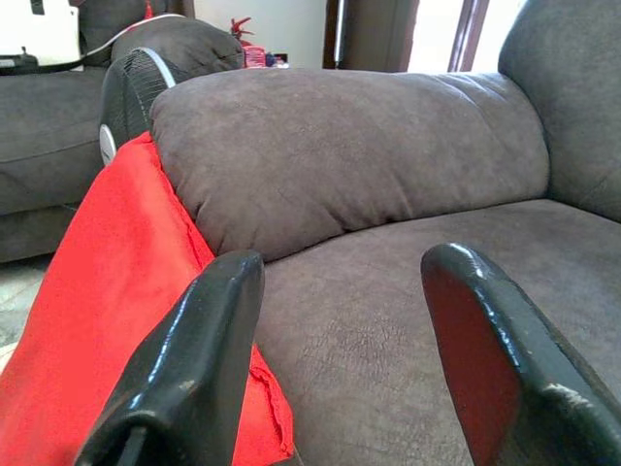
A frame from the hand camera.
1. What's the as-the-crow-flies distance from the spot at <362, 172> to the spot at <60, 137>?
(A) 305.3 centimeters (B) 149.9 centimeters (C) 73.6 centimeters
C
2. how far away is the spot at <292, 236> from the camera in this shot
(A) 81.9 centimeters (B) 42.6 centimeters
B
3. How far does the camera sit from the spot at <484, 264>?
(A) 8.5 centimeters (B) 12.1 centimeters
A
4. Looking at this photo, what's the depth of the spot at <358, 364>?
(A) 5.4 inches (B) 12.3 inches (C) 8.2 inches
B
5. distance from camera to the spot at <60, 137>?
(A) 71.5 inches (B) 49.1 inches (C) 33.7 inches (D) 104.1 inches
C
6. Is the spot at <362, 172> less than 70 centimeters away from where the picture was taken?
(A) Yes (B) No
A
